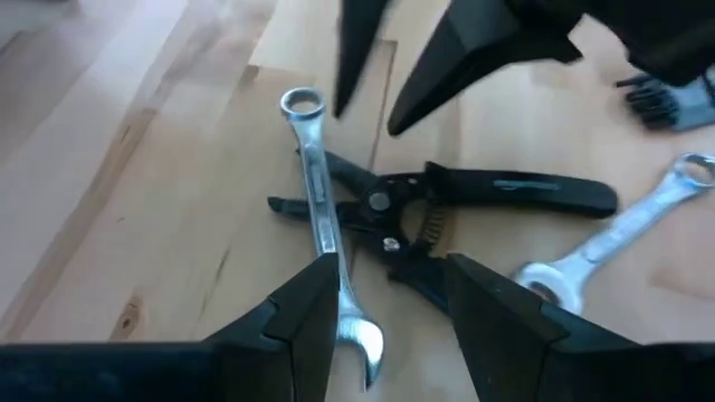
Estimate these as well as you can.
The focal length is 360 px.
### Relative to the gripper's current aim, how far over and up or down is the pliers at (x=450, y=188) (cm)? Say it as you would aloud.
Right three centimetres, up zero centimetres

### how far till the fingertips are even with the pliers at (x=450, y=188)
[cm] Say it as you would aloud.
Seven centimetres

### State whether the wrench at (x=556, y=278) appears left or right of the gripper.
Right

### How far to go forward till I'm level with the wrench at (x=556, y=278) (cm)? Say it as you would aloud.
Four centimetres

